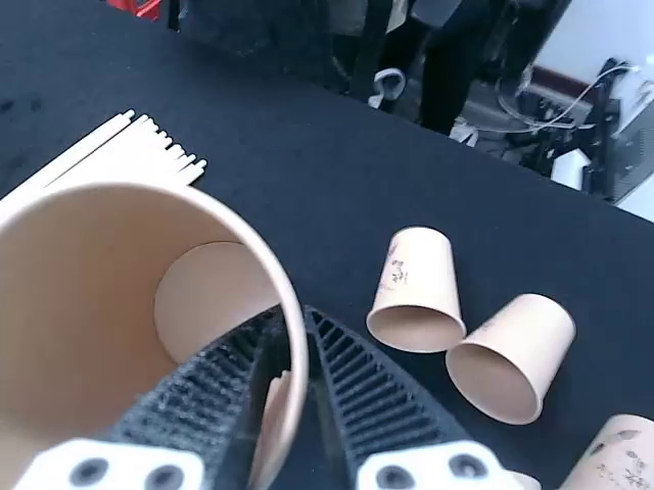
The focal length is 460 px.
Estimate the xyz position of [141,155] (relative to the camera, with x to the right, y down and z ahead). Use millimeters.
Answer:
(-175, -78, 451)

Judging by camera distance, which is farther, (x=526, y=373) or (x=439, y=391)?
(x=439, y=391)

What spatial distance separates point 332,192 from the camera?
44.7cm

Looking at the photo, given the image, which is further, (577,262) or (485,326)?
(577,262)

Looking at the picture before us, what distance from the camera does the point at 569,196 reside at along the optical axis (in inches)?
18.45

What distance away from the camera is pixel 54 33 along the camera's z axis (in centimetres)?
52.3

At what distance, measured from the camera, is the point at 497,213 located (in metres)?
0.45

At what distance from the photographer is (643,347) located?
15.80 inches

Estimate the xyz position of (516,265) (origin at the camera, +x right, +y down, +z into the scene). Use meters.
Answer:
(0.178, 0.028, 0.427)

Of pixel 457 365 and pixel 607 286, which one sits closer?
pixel 457 365

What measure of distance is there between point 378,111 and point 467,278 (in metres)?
0.20

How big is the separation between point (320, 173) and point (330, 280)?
114mm

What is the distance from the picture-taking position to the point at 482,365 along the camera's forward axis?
0.37m

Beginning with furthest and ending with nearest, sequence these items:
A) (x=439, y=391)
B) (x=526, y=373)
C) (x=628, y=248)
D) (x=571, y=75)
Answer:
(x=571, y=75) > (x=628, y=248) > (x=439, y=391) > (x=526, y=373)

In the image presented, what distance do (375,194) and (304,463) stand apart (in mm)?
243

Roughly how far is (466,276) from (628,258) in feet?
0.54

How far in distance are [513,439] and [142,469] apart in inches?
13.98

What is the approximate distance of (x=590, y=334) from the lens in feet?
1.32

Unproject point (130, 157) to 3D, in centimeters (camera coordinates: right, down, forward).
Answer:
(-18.5, -7.5, 44.9)

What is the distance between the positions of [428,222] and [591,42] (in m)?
1.35

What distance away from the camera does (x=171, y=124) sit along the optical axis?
471 mm

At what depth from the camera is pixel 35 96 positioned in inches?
18.93

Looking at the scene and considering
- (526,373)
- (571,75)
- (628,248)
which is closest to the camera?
(526,373)
